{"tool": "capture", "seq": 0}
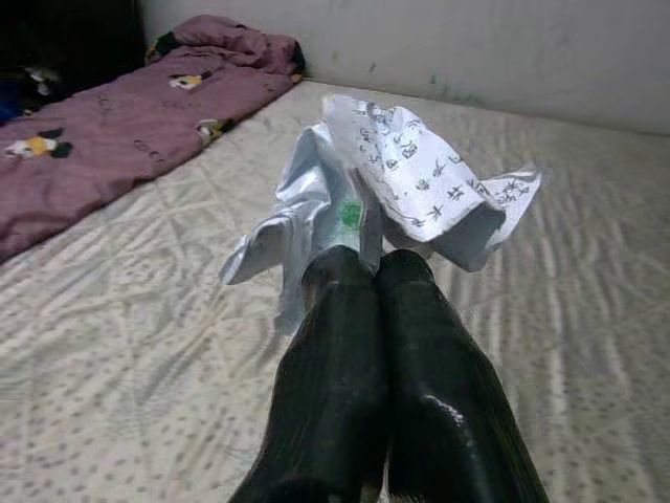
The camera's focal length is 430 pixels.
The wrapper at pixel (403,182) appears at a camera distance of 114 millimeters.
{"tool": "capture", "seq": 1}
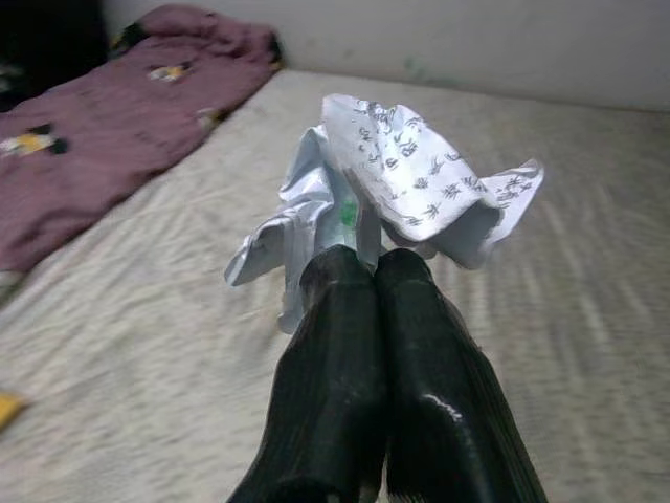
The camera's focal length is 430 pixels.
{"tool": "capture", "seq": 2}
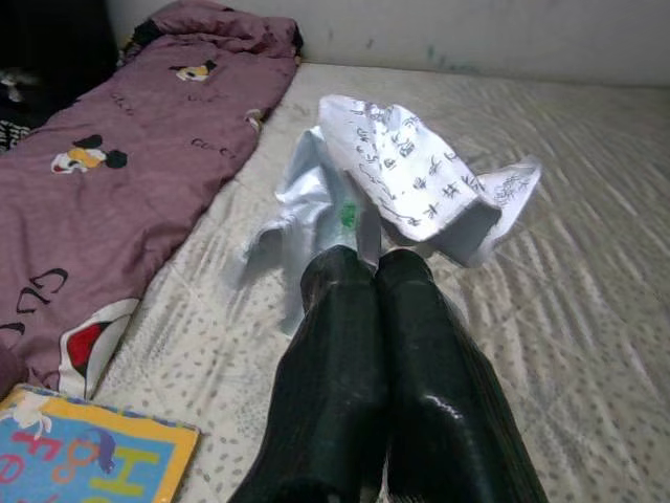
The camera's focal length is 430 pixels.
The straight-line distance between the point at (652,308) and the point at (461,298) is 259 millimeters.
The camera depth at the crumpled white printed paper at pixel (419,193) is 110 millimeters.
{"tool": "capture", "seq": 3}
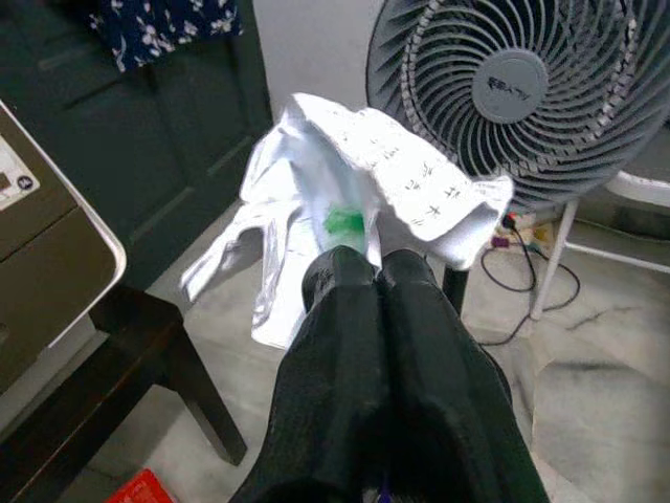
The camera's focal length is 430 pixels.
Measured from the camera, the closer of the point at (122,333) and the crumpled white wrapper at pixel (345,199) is the crumpled white wrapper at pixel (345,199).
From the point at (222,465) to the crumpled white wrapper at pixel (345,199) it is 838 millimeters.
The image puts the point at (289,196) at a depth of 130 millimeters.
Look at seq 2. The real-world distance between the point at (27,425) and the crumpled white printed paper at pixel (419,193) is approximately 442 millimeters.
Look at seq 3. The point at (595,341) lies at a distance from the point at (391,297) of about 1031 millimeters.
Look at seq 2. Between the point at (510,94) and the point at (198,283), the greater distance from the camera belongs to the point at (510,94).
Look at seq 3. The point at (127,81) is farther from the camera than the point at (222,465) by 136 millimeters.
